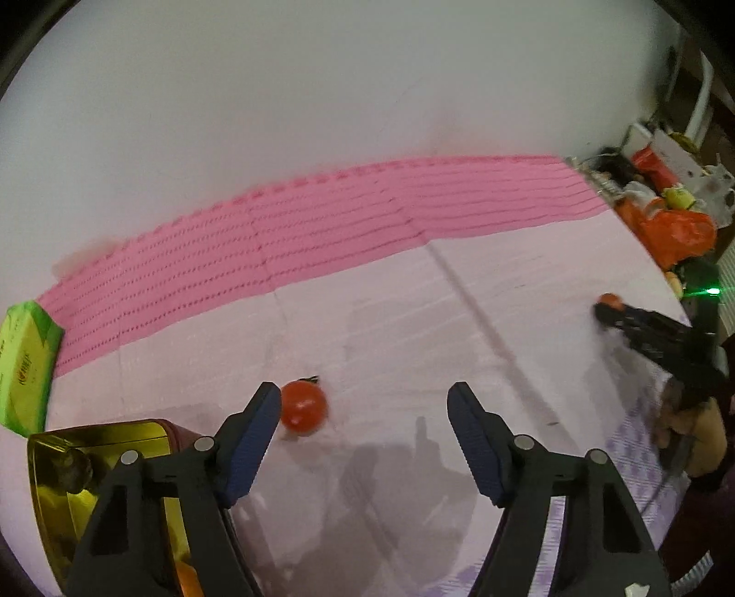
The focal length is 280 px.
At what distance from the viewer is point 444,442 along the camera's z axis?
0.163 m

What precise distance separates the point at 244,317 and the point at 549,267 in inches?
12.10

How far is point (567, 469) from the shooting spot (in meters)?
0.058

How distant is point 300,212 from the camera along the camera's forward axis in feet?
0.889

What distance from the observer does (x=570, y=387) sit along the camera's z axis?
0.186m

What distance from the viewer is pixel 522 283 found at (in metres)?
0.244

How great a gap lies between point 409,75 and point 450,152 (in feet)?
0.474

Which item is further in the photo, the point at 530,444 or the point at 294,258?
the point at 294,258

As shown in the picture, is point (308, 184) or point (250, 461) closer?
point (250, 461)

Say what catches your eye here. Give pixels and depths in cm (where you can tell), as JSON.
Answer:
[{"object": "gold tray", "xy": [50, 478]}, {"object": "smaller tomato", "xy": [303, 407], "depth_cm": 14.8}]

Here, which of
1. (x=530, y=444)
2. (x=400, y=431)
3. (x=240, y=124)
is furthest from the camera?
(x=240, y=124)

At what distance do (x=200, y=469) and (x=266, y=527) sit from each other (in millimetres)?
105

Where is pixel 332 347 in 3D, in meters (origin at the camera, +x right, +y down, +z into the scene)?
(-0.023, 0.024, 0.194)

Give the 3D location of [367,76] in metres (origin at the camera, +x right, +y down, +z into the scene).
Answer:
(0.002, -0.253, 0.225)

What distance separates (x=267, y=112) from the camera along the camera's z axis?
21.9 centimetres

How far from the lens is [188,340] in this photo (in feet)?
0.610

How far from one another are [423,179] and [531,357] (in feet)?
0.799

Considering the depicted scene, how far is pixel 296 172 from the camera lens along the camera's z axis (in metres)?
0.293
